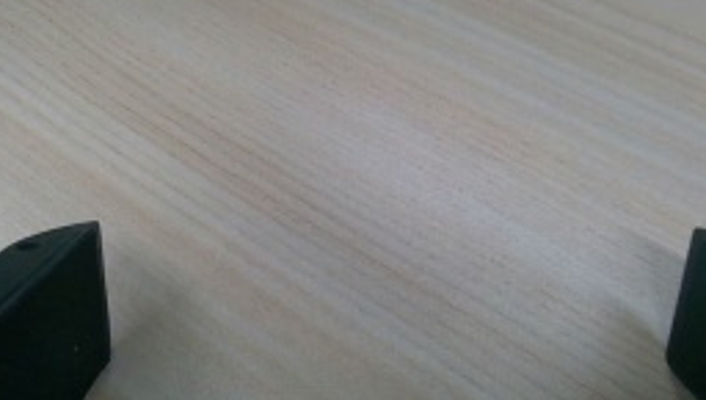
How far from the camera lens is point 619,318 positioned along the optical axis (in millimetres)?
105

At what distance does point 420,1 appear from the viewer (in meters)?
0.136

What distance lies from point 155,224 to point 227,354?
0.028 metres

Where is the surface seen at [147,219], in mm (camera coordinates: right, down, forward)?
(-38, 4, 110)

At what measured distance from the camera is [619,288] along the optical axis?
107 mm

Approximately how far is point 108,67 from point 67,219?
0.116 ft

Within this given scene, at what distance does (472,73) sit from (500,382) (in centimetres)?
6.3

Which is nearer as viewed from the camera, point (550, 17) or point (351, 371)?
point (351, 371)

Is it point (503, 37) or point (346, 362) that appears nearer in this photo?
point (346, 362)

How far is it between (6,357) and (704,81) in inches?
5.34

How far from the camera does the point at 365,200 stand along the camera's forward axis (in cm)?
11.3

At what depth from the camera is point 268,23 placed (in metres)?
0.132

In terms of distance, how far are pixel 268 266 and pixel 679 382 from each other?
7.1cm

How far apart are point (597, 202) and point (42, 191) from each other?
0.345 ft

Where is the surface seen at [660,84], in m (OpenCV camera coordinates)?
(0.064, -0.024, 0.128)

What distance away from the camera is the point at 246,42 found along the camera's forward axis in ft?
0.424

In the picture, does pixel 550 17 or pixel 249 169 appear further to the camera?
pixel 550 17

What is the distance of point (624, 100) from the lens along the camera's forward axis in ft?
0.412

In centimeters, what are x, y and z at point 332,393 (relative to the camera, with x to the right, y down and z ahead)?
(-0.4, 3.1, 9.7)

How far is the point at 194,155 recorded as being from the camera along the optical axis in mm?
116

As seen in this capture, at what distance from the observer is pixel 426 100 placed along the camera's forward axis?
0.124m
